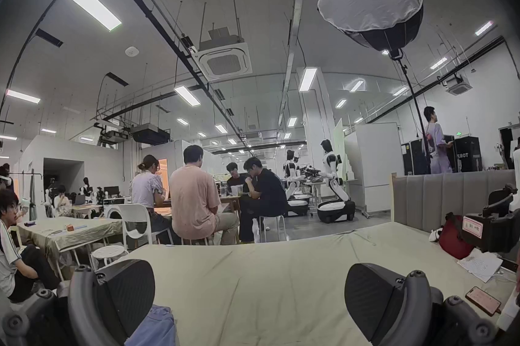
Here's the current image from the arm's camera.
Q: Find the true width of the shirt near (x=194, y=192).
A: 0.46 meters
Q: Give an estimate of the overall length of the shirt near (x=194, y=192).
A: 0.70 meters
